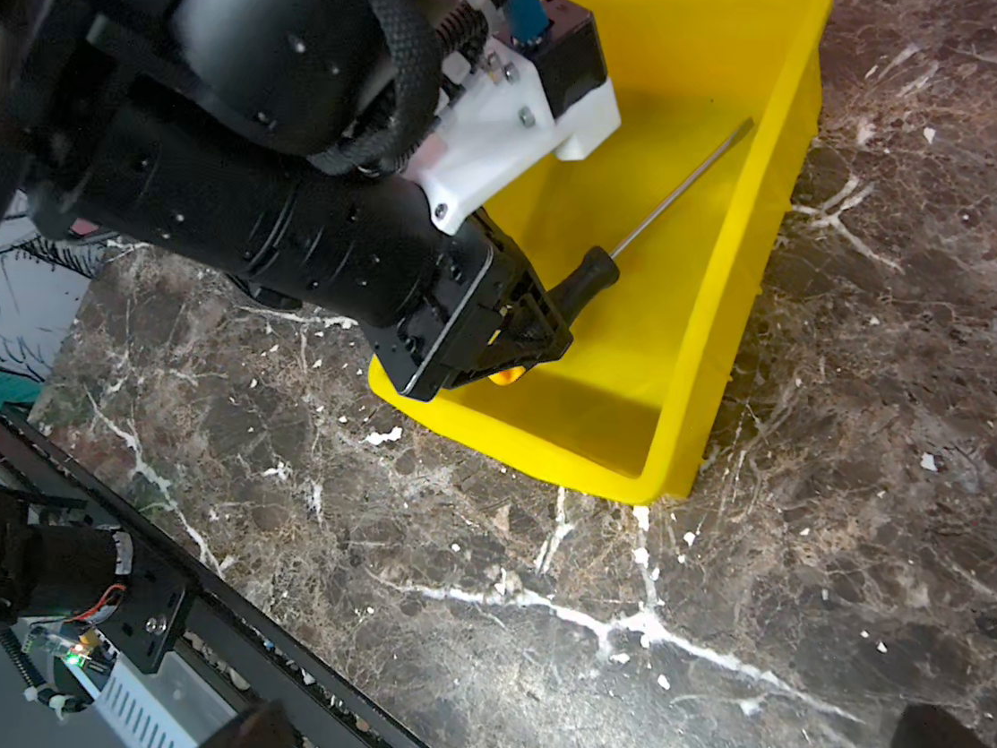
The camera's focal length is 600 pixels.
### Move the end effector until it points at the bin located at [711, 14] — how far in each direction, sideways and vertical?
Right 6.8 cm, then up 11.0 cm.

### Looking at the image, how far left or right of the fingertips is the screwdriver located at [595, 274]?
Right 0.8 cm.

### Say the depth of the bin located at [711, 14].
Around 30.6 cm.

